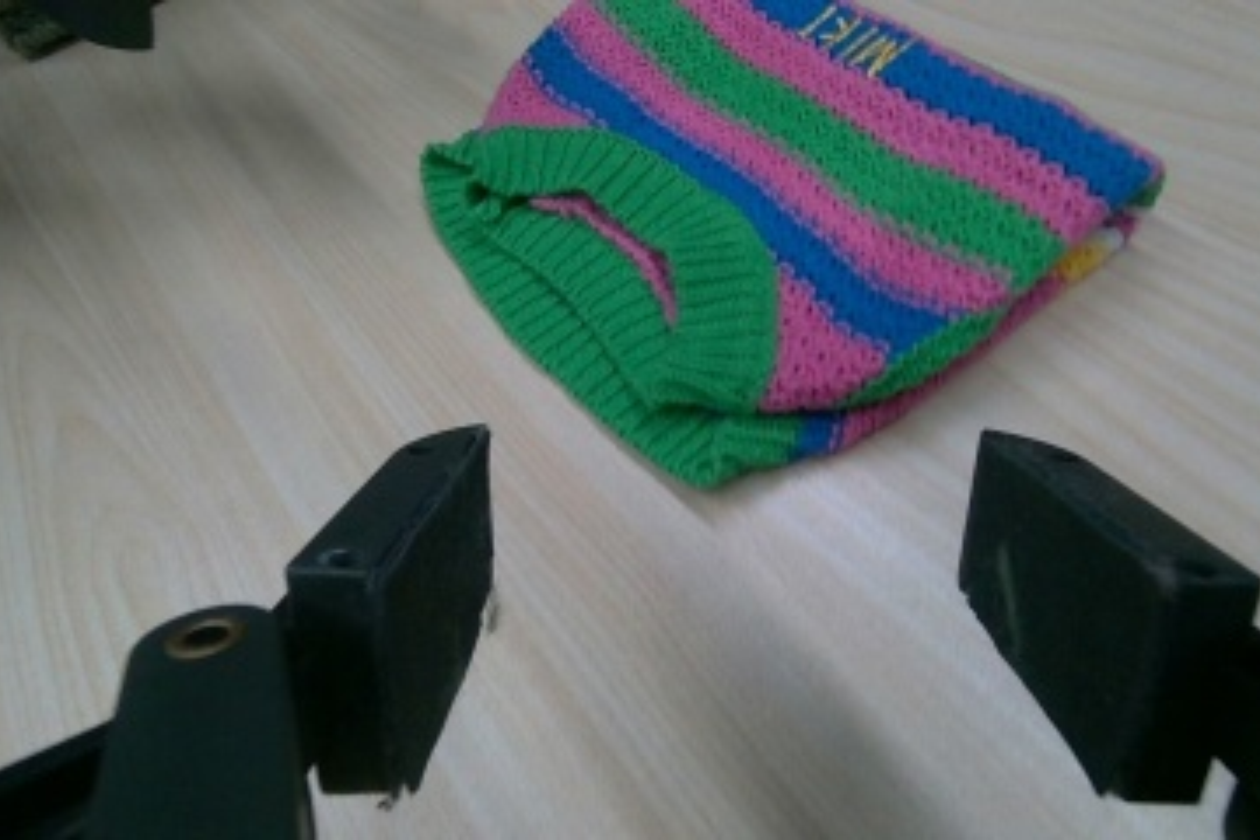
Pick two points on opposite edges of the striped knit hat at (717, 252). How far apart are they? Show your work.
True span ≈ 12.3 cm
Edges: (577, 393), (928, 42)
Apparent span = √((928 - 577)² + (393 - 42)²) = 496 px
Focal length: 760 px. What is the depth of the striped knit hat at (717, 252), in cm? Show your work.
Distance = focal length · true span / apparent span = 760 · 12.3 / 496 = 18.8 cm
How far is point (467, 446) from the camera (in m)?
0.092
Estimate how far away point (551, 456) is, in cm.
17.7
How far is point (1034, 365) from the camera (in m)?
0.170
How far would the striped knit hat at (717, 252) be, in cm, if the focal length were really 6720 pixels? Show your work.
Distance = focal length · true span / apparent span = 6720 · 12.3 / 496 = 166.6 cm
